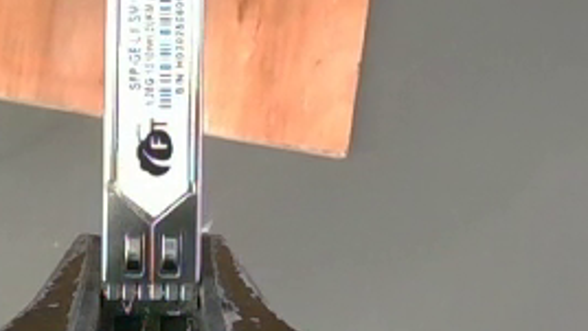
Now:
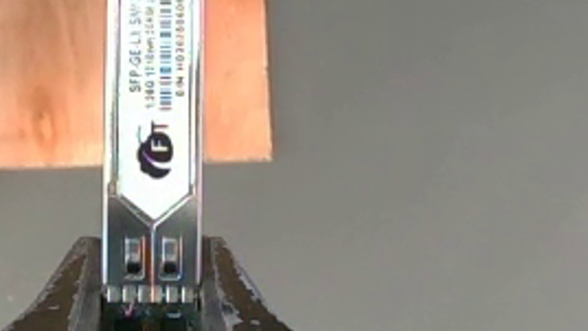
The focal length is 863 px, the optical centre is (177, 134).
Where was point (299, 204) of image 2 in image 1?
[365, 210]
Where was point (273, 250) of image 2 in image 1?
[329, 251]
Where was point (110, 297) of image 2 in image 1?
on the gripper
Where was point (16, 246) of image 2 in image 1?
[71, 191]
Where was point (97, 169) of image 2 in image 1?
hidden
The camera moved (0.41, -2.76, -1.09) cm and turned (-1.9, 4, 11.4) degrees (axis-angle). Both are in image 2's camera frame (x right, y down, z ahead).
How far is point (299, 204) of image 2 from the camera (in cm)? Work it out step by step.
Match in image 1: (365, 210)
Lens distortion: small
Corrected for the turn = (365, 210) rotated by (1.9, -4, -11.4) degrees = (311, 148)
Disparity in y = 148 - 204 = -56 px
Pixels from centre = 148 - 134 = 14 px
Depth = (focal length * move down - pixels from centre * move ahead) / disparity = (863 * (-2.76) - 14 * (-1.09)) / (-56) = (-2381.88 - (-15.26)) / (-56) = -2366.62 / (-56) = 42.3 cm
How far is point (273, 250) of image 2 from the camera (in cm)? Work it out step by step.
Match in image 1: (329, 251)
Lens distortion: small
Corrected for the turn = (329, 251) rotated by (1.9, -4, -11.4) degrees = (284, 195)
Disparity in y = 195 - 250 = -55 px
Pixels from centre = 195 - 134 = 61 px
Depth = (focal length * move down - pixels from centre * move ahead) / disparity = (863 * (-2.76) - 61 * (-1.09)) / (-55) = (-2381.88 - (-66.49)) / (-55) = -2315.39 / (-55) = 42.1 cm
